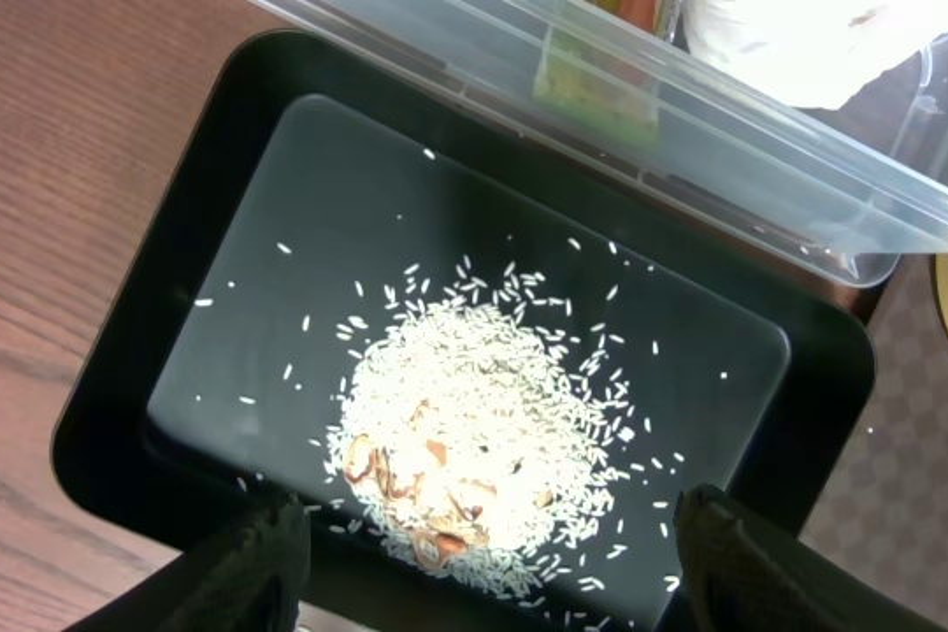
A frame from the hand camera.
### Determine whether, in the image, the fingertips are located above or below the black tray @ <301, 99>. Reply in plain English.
In the image, the fingertips are below the black tray @ <301, 99>.

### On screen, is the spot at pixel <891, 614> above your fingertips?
No.

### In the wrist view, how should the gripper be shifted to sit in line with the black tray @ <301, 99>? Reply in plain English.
The horizontal and vertical correction to target the black tray @ <301, 99> is 0.076 meters left and 0.050 meters up.

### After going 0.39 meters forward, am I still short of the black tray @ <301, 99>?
No.

